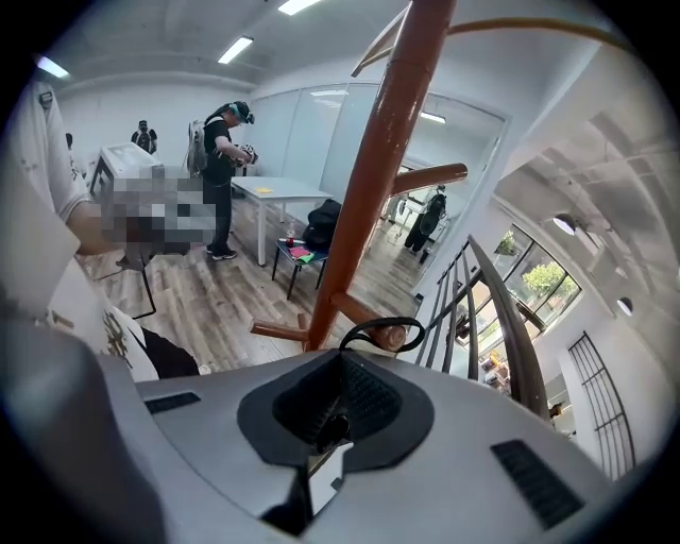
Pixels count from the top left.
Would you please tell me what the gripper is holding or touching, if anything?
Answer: It seems to hold a thin black loop or strap.
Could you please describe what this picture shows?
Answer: A fisheye view from a gripper shows a reddish-brown wooden stand with pegs in a bright white room with wood-look flooring, where a person in dark clothes and headgear stands by a white table.
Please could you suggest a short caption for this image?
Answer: Wooden coat rack in a bright workspace
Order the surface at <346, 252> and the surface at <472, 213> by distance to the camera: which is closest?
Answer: surface at <346, 252>
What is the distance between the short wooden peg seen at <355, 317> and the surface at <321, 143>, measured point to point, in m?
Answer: 2.89
